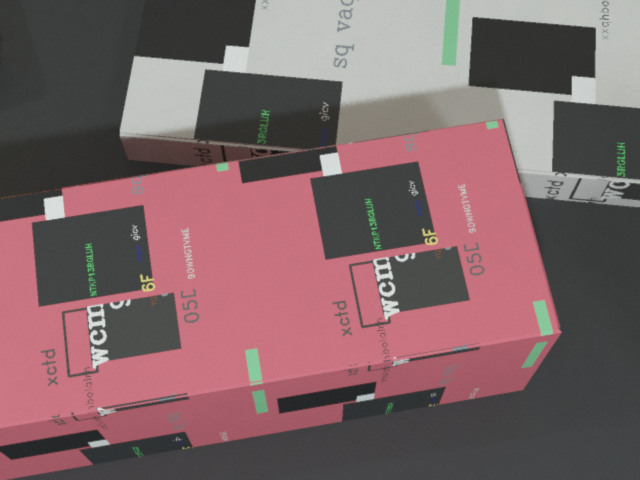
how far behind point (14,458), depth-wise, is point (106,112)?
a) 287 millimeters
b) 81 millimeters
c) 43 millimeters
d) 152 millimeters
b
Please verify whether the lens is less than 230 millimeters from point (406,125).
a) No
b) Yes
a
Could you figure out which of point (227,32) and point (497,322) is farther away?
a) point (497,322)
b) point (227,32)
b
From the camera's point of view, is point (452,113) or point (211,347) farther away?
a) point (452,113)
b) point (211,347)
a
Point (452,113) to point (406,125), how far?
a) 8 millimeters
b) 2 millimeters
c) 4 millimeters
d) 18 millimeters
d
